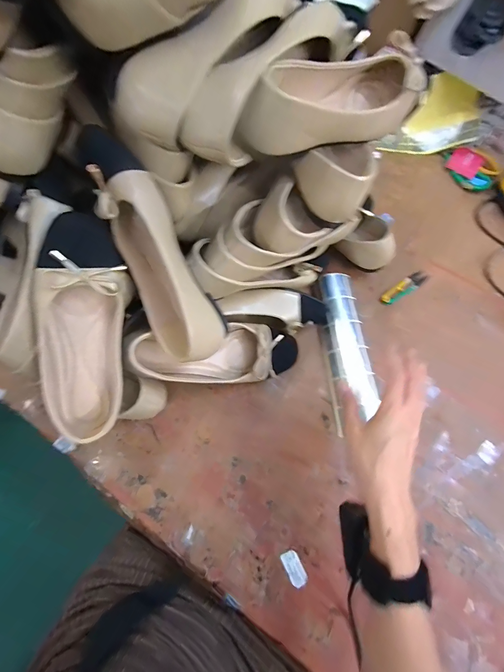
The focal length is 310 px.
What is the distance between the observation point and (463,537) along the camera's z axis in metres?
0.406

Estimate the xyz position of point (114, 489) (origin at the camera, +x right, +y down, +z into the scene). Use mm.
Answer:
(-186, 207, 416)

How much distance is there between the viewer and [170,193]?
316 millimetres

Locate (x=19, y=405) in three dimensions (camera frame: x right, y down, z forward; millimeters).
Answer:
(-337, 101, 445)

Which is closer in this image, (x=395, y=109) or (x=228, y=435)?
(x=395, y=109)

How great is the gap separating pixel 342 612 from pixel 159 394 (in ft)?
1.145

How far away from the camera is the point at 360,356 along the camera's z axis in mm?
458

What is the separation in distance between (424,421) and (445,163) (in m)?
0.515

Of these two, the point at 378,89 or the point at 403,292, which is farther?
the point at 403,292

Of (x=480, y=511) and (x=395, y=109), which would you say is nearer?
(x=395, y=109)

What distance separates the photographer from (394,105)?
1.054 ft

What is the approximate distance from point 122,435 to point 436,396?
46.3 cm

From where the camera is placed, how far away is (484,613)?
374 millimetres

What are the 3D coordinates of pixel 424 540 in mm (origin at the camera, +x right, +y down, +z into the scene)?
(226, 268, 404)

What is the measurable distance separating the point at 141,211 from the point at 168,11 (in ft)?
0.460

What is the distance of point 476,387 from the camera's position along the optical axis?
467 mm

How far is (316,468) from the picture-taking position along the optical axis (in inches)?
16.70

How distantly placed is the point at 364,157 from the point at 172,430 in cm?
42.7

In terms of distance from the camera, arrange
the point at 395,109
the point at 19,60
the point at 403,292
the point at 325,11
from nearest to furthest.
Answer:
the point at 19,60
the point at 325,11
the point at 395,109
the point at 403,292

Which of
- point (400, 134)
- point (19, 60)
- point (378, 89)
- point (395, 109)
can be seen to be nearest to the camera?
point (19, 60)

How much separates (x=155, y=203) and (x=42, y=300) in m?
0.150

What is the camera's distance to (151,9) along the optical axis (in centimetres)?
21.3

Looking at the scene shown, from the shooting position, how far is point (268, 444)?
0.433m
